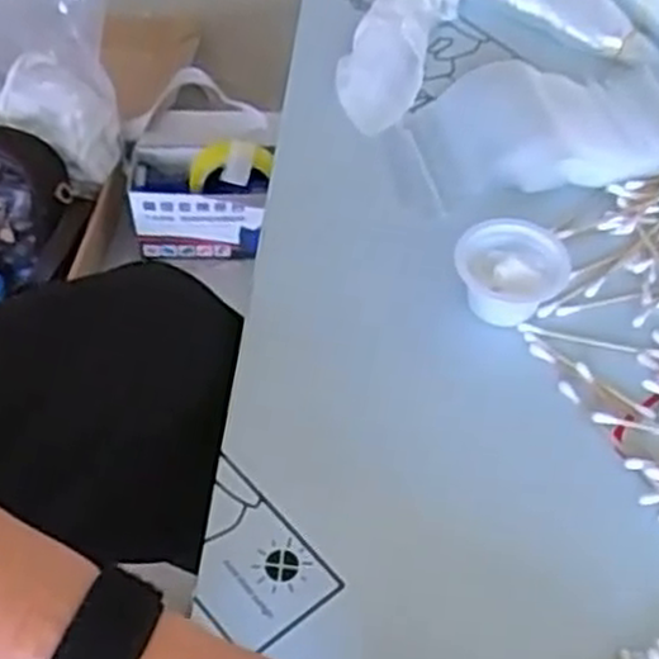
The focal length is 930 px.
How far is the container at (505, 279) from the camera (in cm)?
45.4
